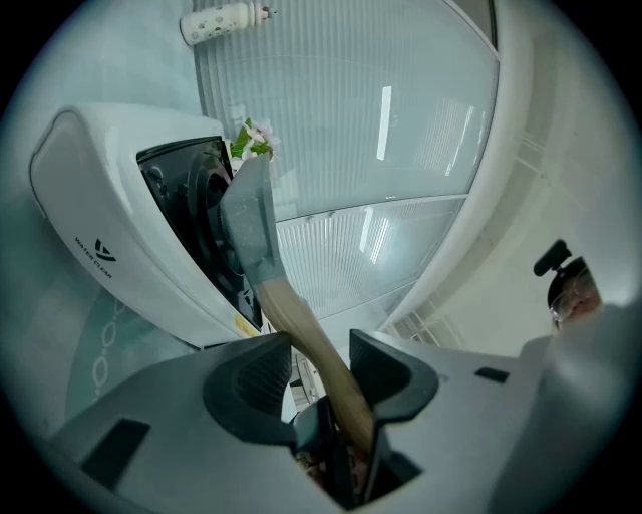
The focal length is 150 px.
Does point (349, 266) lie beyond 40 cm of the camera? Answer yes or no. yes
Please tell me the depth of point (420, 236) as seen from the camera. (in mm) around 1051 mm
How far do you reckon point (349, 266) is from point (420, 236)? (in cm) around 64.0 cm
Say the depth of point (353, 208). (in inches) around 25.3 in
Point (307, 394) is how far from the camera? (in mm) around 1469 mm
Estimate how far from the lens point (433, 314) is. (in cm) around 257.0 cm
